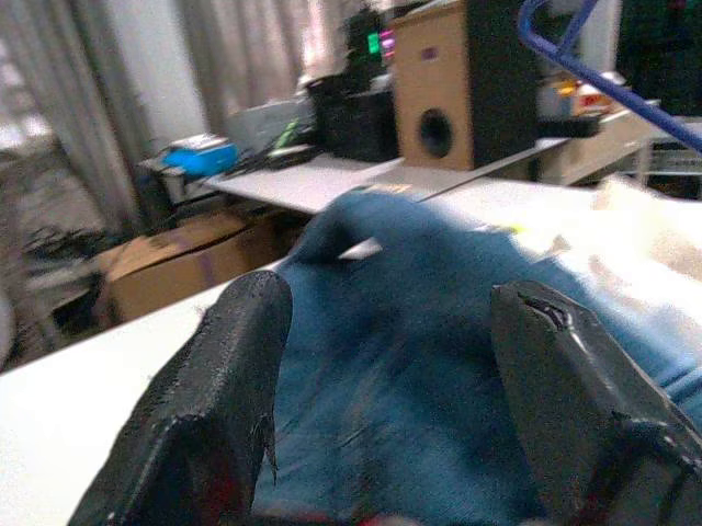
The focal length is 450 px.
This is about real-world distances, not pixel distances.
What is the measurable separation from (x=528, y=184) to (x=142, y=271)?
3.092ft

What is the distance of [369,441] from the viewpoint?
19.7 centimetres

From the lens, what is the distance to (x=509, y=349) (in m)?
0.091

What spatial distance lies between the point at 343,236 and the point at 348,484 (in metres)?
0.122

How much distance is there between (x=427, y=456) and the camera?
0.549ft

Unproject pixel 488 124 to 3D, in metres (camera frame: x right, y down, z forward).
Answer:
(0.280, -0.297, 0.916)

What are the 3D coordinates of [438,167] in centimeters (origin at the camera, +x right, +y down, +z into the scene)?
(19.1, -22.7, 100.6)

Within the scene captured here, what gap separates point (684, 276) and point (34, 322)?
4.012 feet

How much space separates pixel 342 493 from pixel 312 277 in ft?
0.392

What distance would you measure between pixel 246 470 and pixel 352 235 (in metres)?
0.167

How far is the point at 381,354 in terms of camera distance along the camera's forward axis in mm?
217

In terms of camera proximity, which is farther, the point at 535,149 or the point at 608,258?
the point at 535,149

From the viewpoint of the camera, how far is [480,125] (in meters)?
0.907

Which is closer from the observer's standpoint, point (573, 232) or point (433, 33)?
point (573, 232)

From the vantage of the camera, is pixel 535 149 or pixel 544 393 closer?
pixel 544 393

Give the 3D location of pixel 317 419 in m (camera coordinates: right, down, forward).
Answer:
(-0.019, 0.081, 0.236)

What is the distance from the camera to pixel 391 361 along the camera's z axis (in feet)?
0.685

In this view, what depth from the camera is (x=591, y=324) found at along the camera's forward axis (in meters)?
0.072

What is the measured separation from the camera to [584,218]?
0.344 meters

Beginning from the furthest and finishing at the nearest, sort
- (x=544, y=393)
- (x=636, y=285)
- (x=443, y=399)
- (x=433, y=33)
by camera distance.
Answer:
(x=433, y=33), (x=636, y=285), (x=443, y=399), (x=544, y=393)

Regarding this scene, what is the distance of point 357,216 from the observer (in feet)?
0.691

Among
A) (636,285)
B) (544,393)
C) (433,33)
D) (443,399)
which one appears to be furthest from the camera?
(433,33)

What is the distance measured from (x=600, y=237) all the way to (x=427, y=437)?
222 millimetres
